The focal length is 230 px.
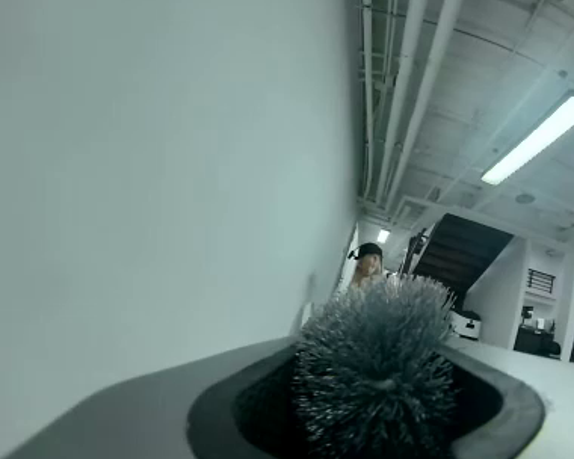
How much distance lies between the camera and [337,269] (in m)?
3.312

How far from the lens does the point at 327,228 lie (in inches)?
77.96

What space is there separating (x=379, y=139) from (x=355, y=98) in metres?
0.554

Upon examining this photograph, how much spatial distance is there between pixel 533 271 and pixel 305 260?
4.049 m

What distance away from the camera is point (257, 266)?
3.203 feet

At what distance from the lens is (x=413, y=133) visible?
1.478 m

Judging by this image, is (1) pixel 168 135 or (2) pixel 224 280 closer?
(1) pixel 168 135

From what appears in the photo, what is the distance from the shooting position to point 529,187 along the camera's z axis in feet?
4.960

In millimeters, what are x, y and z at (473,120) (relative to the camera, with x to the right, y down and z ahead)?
(1464, -937, 1339)

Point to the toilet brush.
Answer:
(375, 375)

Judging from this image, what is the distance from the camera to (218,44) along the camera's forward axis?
0.436m

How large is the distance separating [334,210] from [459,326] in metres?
2.844

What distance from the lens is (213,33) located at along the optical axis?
41.2 centimetres

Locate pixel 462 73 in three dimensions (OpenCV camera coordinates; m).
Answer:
(1.126, -1.120, 1.066)

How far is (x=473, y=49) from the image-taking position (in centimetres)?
87.4

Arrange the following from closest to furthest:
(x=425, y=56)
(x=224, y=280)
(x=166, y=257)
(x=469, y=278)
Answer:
(x=166, y=257)
(x=224, y=280)
(x=425, y=56)
(x=469, y=278)

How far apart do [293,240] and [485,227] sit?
2892mm

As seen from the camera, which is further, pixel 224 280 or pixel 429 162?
pixel 429 162
